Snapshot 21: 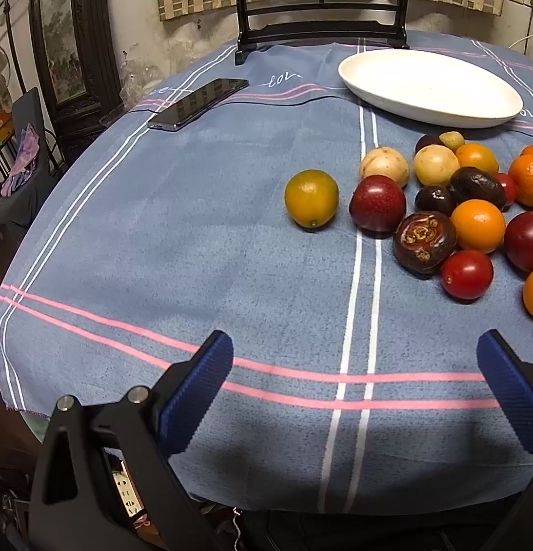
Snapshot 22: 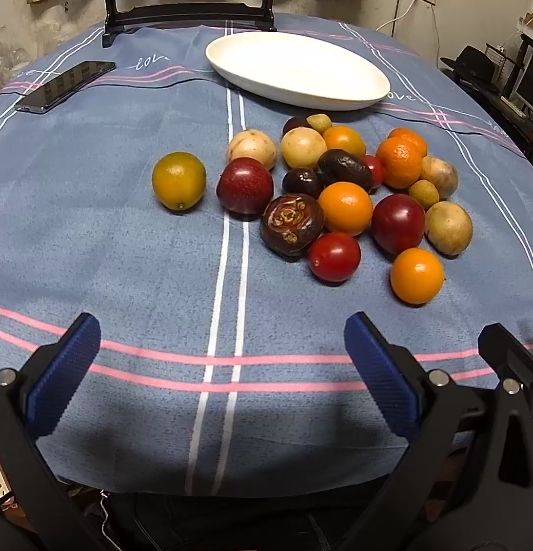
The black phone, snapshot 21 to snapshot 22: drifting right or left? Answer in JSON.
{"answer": "left"}

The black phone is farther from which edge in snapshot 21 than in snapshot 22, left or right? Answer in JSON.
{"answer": "left"}

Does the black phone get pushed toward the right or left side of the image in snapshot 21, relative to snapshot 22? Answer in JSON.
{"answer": "right"}

